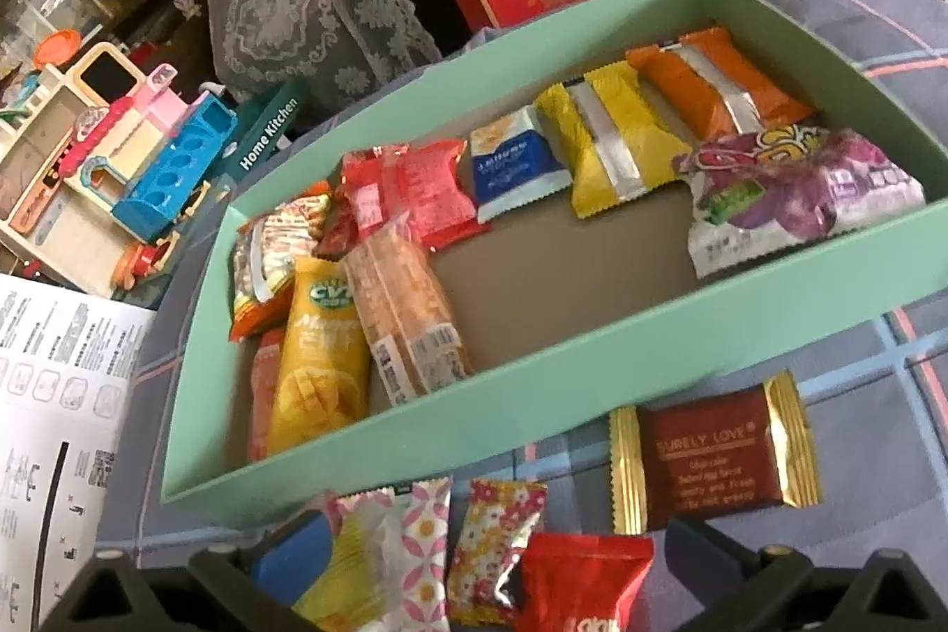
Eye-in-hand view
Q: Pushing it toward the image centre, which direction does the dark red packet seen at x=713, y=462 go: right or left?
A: left
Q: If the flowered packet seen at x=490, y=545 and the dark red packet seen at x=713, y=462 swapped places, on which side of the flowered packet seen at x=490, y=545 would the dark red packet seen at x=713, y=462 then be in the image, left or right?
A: left
